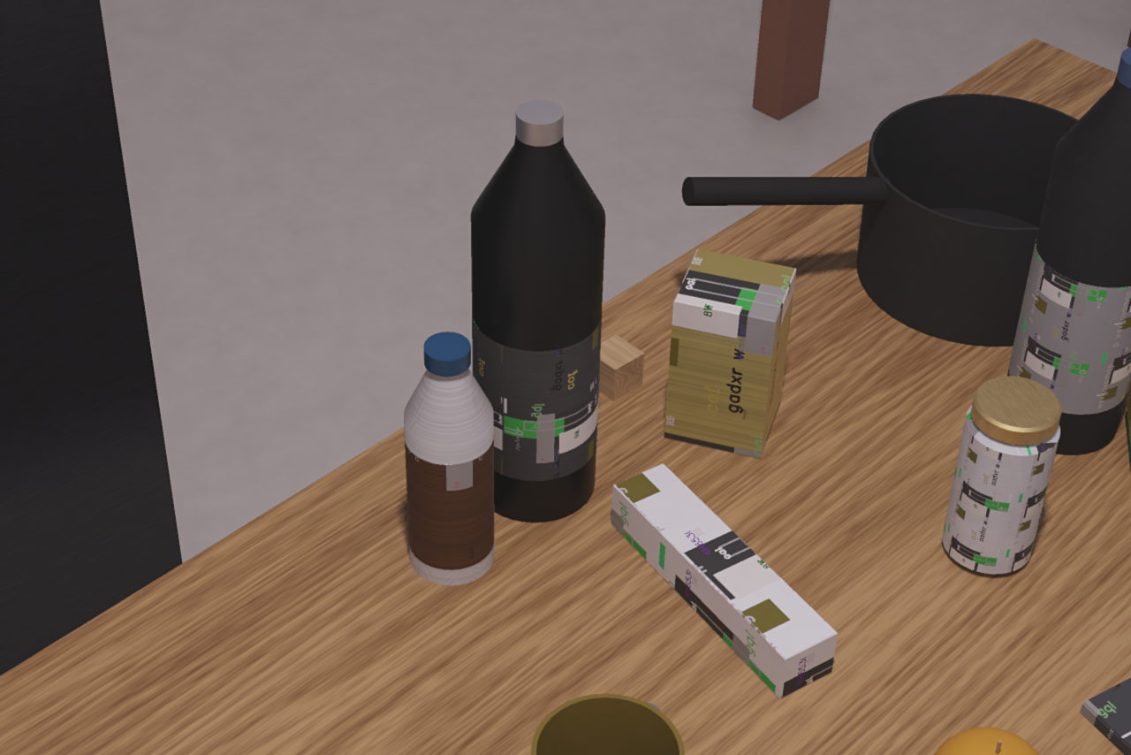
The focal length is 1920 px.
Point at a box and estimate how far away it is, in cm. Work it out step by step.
Pixel: (728, 352)
Edge pixels: (715, 448), (738, 257)
Size in pixels = √((738 - 715)² + (448 - 257)²) = 192 px
Physical size ≈ 14.4 cm
Depth = focal length × physical size / size in pixels = 1920 × 14.4 / 192 = 144.0 cm
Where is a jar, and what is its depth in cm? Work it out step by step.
Pixel: (1002, 475)
Edge pixels: (979, 571), (1024, 377)
Size in pixels = √((1024 - 979)² + (571 - 377)²) = 199 px
Physical size ≈ 14.0 cm
Depth = focal length × physical size / size in pixels = 1920 × 14.0 / 199 = 135.1 cm
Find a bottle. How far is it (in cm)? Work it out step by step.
Pixel: (539, 319)
Edge pixels: (472, 311), (601, 311)
Size in pixels = 601 - 472 = 129 px
Physical size ≈ 8.5 cm
Depth = focal length × physical size / size in pixels = 1920 × 8.5 / 129 = 126.5 cm
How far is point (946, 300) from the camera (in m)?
1.513
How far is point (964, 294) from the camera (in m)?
1.504
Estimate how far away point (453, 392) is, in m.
1.224
